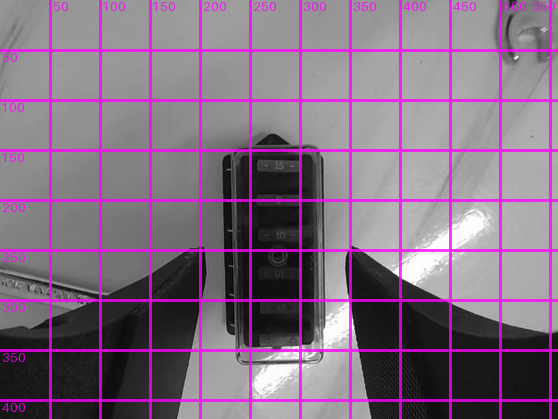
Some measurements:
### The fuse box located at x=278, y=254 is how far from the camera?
The z-distance from the camera to the fuse box located at x=278, y=254 is 163 millimeters.

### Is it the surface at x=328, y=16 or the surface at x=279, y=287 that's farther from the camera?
Of the surface at x=328, y=16 and the surface at x=279, y=287, the one with the larger depth is the surface at x=328, y=16.

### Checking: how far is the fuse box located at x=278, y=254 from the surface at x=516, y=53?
The segment joining the fuse box located at x=278, y=254 and the surface at x=516, y=53 has a length of 178 millimeters.

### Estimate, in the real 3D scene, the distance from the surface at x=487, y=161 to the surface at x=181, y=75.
A straight line from the surface at x=487, y=161 to the surface at x=181, y=75 would be 177 millimeters long.

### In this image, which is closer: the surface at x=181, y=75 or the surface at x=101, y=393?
Of the surface at x=181, y=75 and the surface at x=101, y=393, nearest the camera position is the surface at x=101, y=393.

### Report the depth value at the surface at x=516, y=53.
Along the camera's viewing axis, the surface at x=516, y=53 is 204 millimeters out.

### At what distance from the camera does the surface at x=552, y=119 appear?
By my estimate, the surface at x=552, y=119 is 208 millimeters from the camera.

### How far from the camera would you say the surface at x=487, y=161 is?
The depth of the surface at x=487, y=161 is 206 millimeters.

